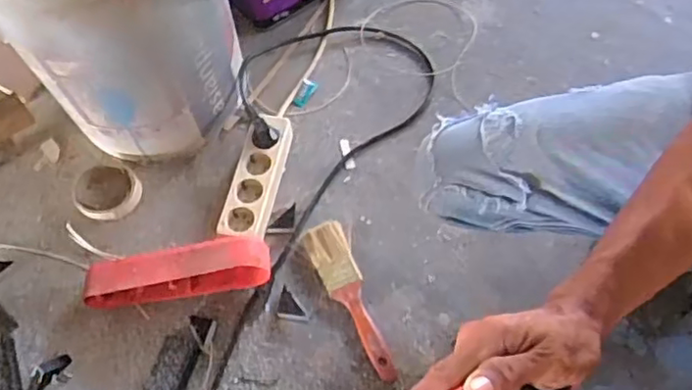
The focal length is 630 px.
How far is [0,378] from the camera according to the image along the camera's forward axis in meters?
0.770

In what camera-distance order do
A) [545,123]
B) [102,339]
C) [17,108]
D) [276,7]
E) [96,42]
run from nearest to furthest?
1. [545,123]
2. [96,42]
3. [102,339]
4. [17,108]
5. [276,7]

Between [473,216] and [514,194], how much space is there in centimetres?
5.1

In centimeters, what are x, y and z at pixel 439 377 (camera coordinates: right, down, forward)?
(6.0, 11.8, 40.6)

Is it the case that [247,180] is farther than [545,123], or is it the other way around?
[247,180]

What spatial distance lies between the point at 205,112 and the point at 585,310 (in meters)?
0.605

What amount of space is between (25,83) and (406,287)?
66.8cm

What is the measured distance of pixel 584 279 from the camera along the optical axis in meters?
0.459

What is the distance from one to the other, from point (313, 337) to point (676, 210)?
46.6 centimetres

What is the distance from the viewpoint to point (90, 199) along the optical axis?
0.897 m

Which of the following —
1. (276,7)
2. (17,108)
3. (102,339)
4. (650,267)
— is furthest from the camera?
(276,7)

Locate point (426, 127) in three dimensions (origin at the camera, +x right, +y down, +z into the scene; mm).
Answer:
(118, -98, 918)

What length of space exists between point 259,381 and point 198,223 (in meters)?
0.242

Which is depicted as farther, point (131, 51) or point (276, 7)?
point (276, 7)

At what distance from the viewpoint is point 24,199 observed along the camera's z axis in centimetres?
90.5

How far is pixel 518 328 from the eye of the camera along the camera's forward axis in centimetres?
41.2

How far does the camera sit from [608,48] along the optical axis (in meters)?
0.970

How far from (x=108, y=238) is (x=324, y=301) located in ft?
1.030

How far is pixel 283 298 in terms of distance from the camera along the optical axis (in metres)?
0.802

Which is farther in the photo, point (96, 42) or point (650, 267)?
point (96, 42)

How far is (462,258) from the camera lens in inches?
32.13

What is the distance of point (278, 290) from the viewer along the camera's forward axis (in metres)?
0.810

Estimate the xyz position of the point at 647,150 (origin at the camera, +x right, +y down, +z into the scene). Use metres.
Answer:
(0.276, -0.041, 0.578)
